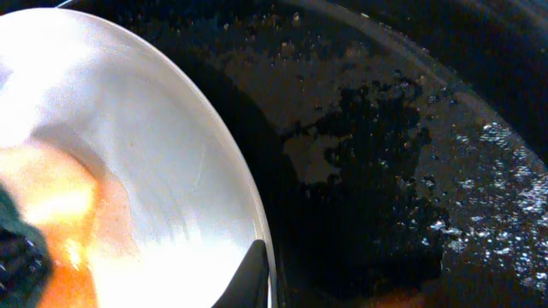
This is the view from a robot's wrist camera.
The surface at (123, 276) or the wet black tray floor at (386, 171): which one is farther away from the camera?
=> the surface at (123, 276)
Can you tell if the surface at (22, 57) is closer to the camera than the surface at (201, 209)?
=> no
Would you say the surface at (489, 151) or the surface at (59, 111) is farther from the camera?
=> the surface at (59, 111)
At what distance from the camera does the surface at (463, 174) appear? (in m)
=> around 0.083 meters
